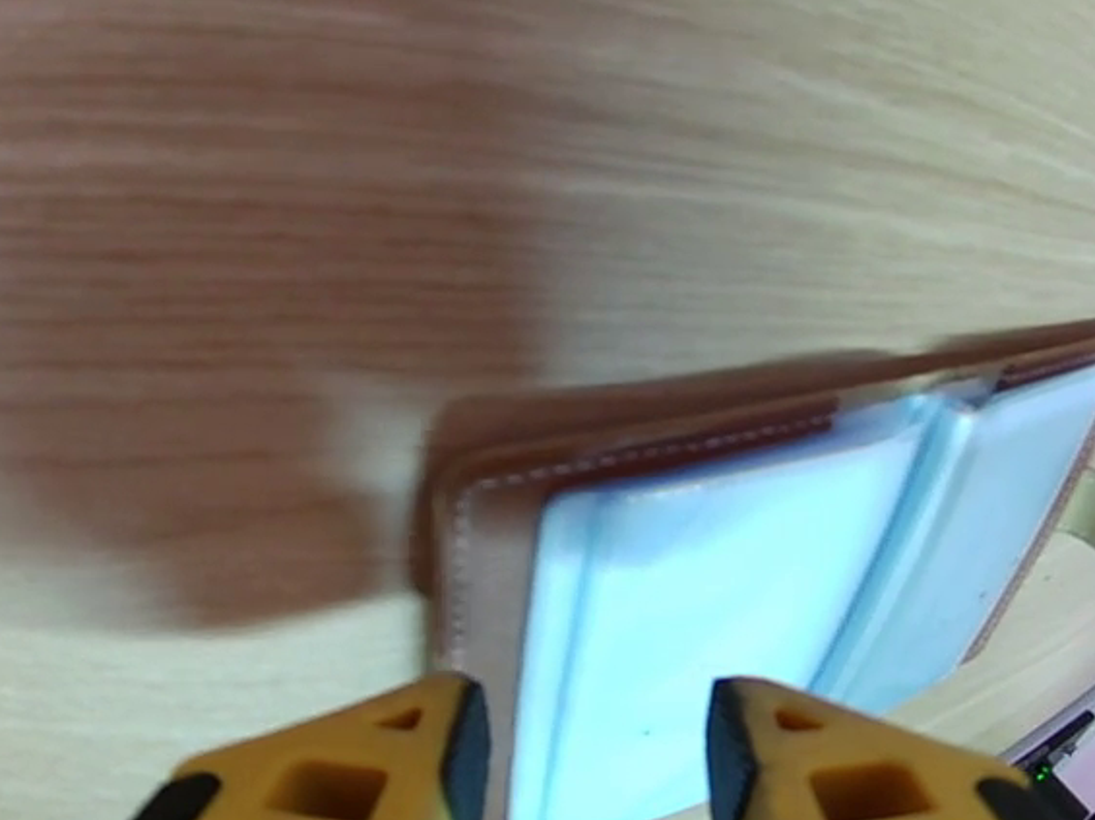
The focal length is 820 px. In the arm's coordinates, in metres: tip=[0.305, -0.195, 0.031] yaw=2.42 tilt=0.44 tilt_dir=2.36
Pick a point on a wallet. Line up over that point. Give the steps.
Wallet: pixel (826, 526)
Spot straight below the gripper: (549, 621)
Error right in the picture: about 0.045 m
Error up in the picture: about 0.000 m
Picture right, in the arm's axes = (cos(yaw), sin(yaw)) = (cos(2.42), sin(2.42)) = (-0.751, 0.661)
Picture up, in the arm's axes = (-sin(yaw), cos(yaw)) = (-0.661, -0.751)
Move = error right * picture right + error up * picture up = 0.045 * (-0.751, 0.661) + 0.000 * (-0.661, -0.751) = (-0.034, 0.030) m
New position = tip + move = (0.305, -0.195) + (-0.034, 0.030) = (0.271, -0.165) m
Length of the move = sqrt((-0.034)^2 + 0.030^2) = 0.045 m
Lined up before the move (within 0.02 m)? 0.045 >= 0.02, so no
